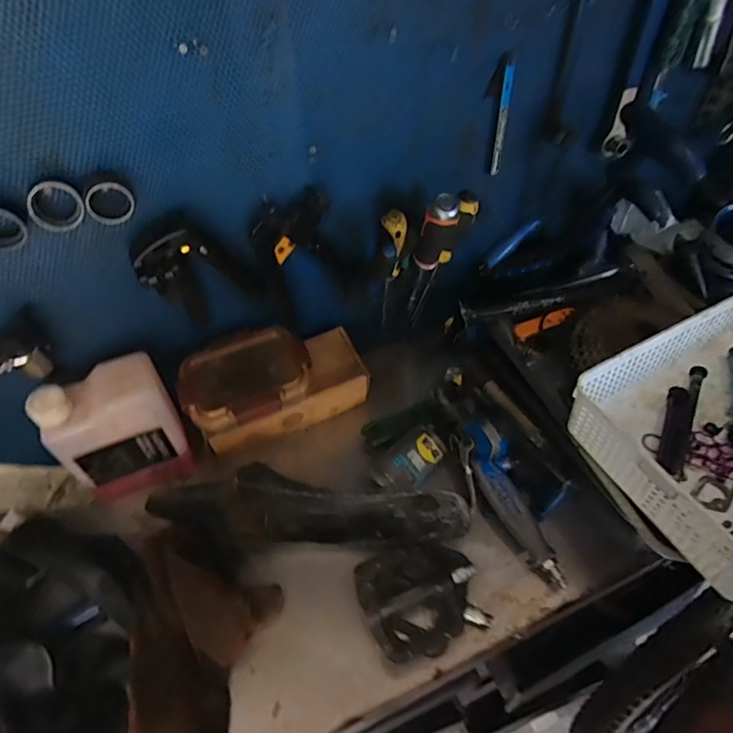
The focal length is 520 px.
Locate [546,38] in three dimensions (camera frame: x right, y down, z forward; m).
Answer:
(0.203, -0.369, 0.585)

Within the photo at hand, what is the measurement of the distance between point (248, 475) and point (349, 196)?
34.1 centimetres

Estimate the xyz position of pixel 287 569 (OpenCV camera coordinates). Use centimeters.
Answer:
(-9.1, 23.1, 59.2)

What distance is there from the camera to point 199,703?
484 mm

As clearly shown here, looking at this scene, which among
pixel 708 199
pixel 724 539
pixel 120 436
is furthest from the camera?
pixel 708 199

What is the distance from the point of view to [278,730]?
0.49 meters

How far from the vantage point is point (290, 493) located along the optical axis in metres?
0.62

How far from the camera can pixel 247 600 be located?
1.742 ft

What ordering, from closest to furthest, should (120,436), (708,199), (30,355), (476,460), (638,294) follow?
(30,355) < (120,436) < (476,460) < (638,294) < (708,199)

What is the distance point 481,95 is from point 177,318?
41.8 centimetres

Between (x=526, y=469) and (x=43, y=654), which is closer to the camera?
(x=43, y=654)

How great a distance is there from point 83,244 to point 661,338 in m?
0.60

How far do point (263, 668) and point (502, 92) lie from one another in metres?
0.66

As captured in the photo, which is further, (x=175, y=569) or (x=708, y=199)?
(x=708, y=199)

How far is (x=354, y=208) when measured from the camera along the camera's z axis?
57.1 cm

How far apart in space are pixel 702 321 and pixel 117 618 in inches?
27.90

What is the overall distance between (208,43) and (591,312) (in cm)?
53.7

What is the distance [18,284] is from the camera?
485 mm

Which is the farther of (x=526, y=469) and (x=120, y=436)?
(x=526, y=469)

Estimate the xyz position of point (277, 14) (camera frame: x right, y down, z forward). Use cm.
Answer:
(-7.2, -28.6, 42.2)

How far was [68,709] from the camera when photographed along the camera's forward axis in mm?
499

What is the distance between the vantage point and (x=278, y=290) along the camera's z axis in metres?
0.59

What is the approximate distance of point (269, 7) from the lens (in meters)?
0.42
